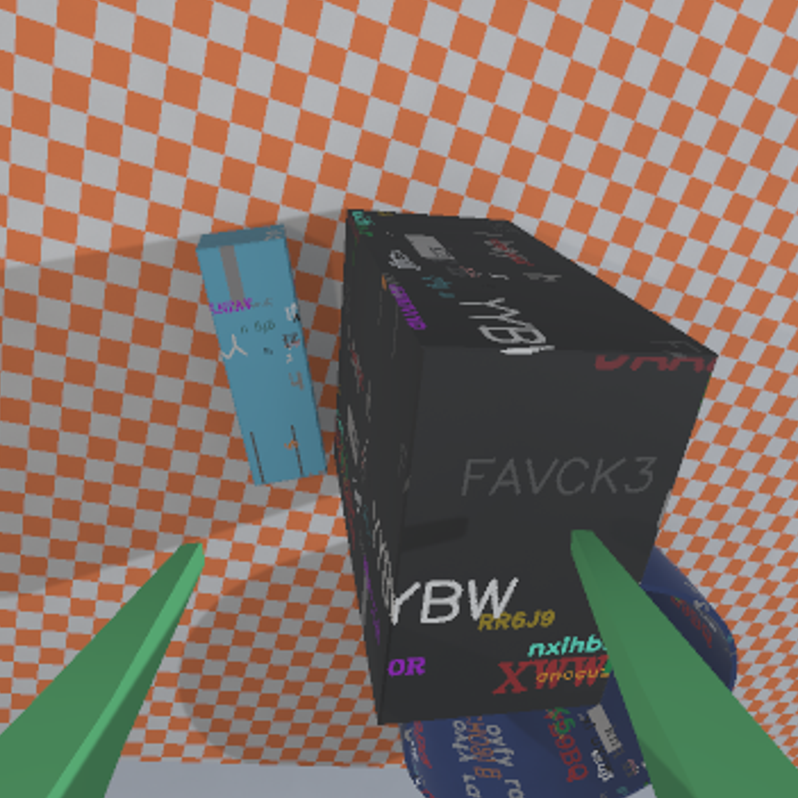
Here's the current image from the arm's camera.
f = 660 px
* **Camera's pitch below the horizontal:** 62°
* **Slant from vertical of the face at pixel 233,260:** 89°
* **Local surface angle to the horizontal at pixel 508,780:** 88°
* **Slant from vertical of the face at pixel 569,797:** 1°
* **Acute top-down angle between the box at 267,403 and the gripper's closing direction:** 87°
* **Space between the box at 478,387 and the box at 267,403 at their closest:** 0.006 m
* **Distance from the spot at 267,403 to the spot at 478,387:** 0.167 m
